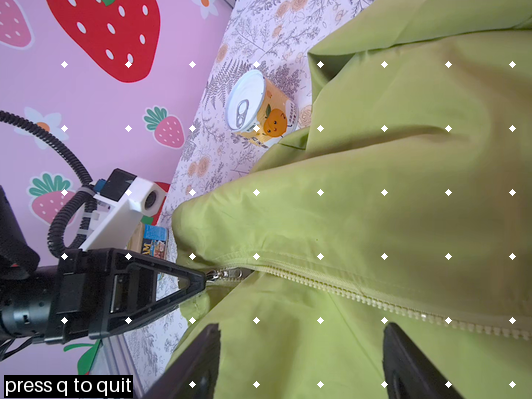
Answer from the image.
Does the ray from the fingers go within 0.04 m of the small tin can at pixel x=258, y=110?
no
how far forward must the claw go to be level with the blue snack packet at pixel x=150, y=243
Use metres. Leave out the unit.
0.309
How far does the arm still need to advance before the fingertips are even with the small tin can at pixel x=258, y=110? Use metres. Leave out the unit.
0.228
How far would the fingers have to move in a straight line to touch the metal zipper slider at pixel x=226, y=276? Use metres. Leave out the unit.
0.166
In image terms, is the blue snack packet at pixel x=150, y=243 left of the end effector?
yes
